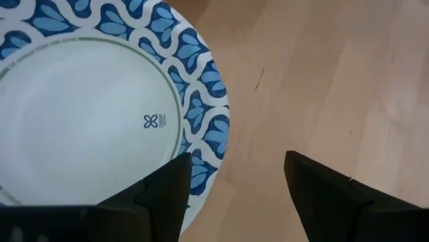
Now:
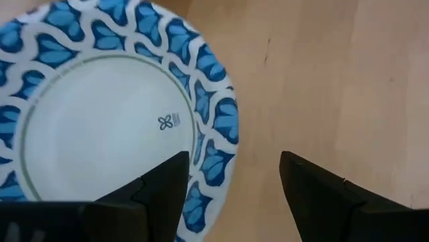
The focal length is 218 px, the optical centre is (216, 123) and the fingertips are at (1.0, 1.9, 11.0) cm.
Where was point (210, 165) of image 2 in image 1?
[193, 174]
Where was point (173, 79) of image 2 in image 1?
[169, 82]
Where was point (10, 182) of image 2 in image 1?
out of view
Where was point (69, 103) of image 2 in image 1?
[50, 77]
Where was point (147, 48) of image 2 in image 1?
[152, 45]
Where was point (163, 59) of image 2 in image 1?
[165, 61]
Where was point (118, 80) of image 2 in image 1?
[111, 67]
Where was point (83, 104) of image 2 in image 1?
[66, 81]
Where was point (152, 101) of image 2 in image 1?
[142, 98]
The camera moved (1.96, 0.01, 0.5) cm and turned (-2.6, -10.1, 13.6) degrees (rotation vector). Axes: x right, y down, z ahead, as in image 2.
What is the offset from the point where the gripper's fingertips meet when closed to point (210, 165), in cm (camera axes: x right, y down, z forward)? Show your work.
Same point in image 1: (193, 174)
Lens distortion: small
Without the rotation = (193, 174) rotated by (2.6, 10.1, -13.6) degrees = (243, 163)
Disparity in x = 243 - 210 = 33 px
Pixels from centre = 243 - 216 = 27 px
Depth = (focal length * move right - pixels from centre * move ahead) / disparity = (218 * 1.96 - 27 * 0.5) / 33 = (427.28 - 13.5) / 33 = 413.78 / 33 = 12.5 cm
Right of the camera = (x - centre x) * depth / focal length = (210 - 216) * 12.5 / 218 = -0.3 cm
Down from the camera = (y - centre y) * depth / focal length = (165 - 123) * 12.5 / 218 = 2.4 cm
Offset = (right, down, depth) - fingertips = (-0.3, 2.4, 12.5) - (1.0, 1.9, 11.0) = (-1.3, 0.5, 1.5) cm
Between the fingers? maybe
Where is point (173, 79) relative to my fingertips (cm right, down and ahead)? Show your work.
Same point in image 1: (169, 82)
Lens distortion: small
Without the rotation = (169, 82) rotated by (2.6, 10.1, -13.6) degrees = (198, 80)
Disparity in x = 198 - 173 = 25 px
Pixels from centre = 198 - 216 = -18 px
Depth = (focal length * move right - pixels from centre * move ahead) / disparity = (218 * 1.96 - (-18) * 0.5) / 25 = (427.28 - (-9)) / 25 = 436.28 / 25 = 17.5 cm
Right of the camera = (x - centre x) * depth / focal length = (173 - 216) * 17.5 / 218 = -3.5 cm
Down from the camera = (y - centre y) * depth / focal length = (79 - 123) * 17.5 / 218 = -3.5 cm
Offset = (right, down, depth) - fingertips = (-3.5, -3.5, 17.5) - (1.0, 1.9, 11.0) = (-4.5, -5.4, 6.5) cm
Between the fingers? no
